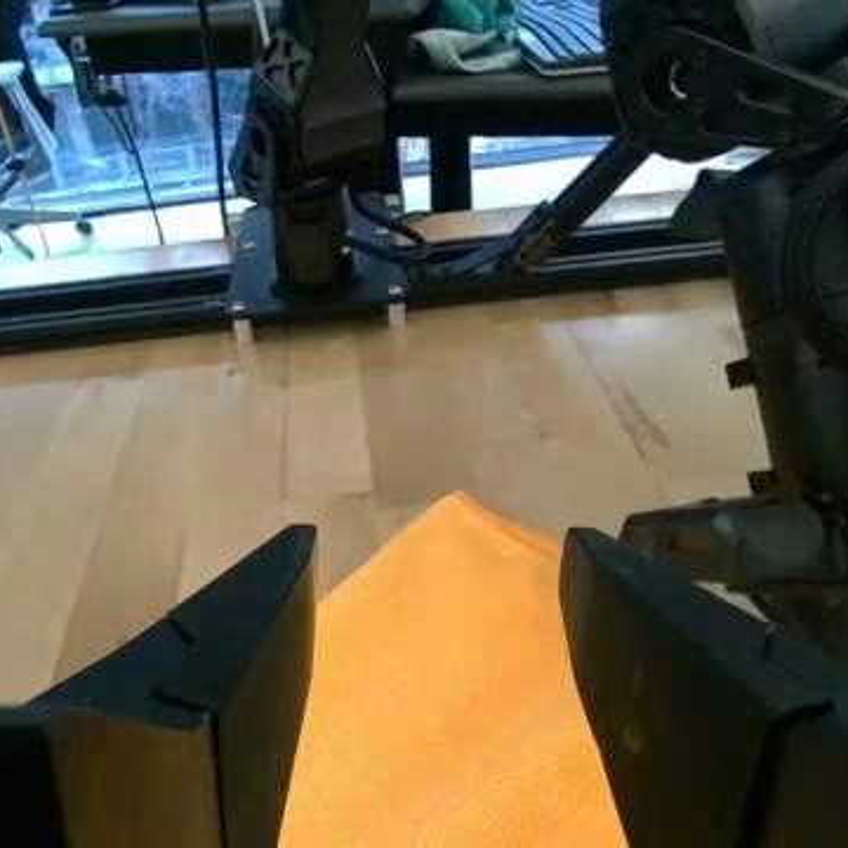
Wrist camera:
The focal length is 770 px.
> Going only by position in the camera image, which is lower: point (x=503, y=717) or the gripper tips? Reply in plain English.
In the camera image, point (x=503, y=717) appears lower than the gripper tips.
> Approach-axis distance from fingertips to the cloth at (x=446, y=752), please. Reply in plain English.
That'd be 120 mm.
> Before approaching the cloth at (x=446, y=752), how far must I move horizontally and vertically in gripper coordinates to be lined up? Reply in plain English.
It's 14 mm right and 145 mm down.
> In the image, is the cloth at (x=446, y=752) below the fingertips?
Yes.
